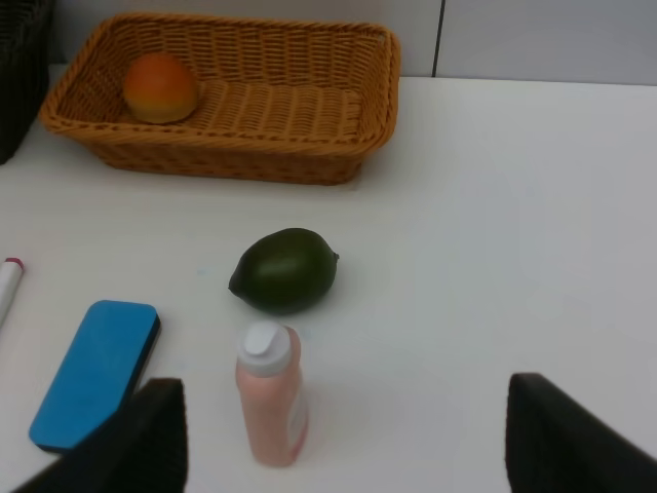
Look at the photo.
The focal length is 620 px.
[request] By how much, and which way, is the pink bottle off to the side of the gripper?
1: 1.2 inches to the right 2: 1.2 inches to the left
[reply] 2
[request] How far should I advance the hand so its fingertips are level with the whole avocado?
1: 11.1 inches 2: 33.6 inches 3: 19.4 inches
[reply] 1
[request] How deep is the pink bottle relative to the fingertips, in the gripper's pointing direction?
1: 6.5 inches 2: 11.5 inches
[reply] 1
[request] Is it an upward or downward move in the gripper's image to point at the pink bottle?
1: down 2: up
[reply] 1
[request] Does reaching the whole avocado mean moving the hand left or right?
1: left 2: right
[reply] 1
